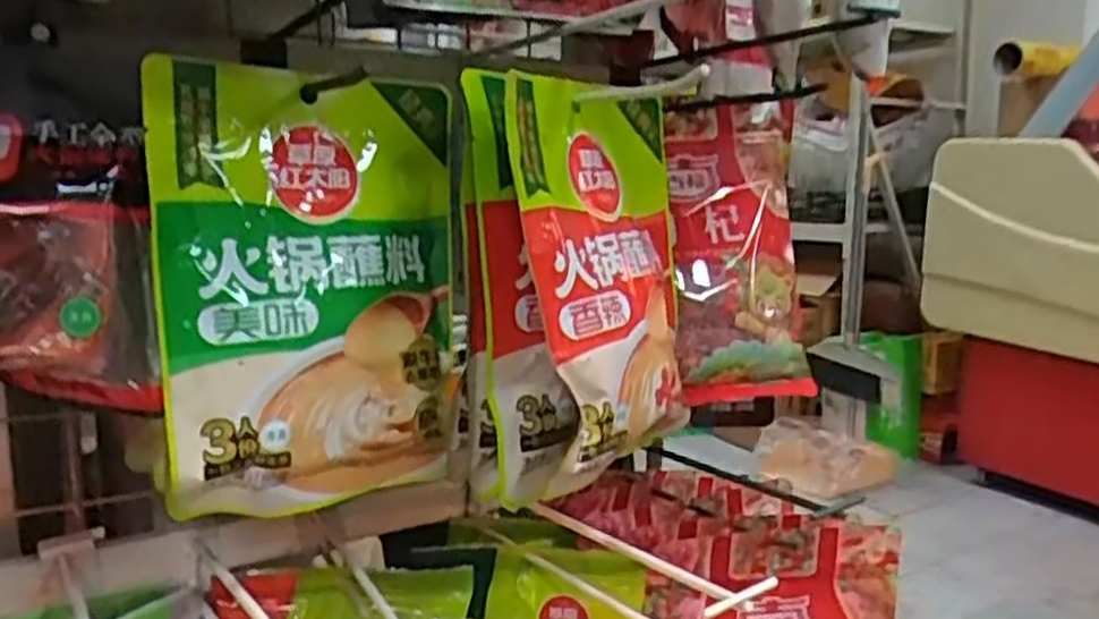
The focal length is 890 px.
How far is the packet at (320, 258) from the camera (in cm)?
45.8
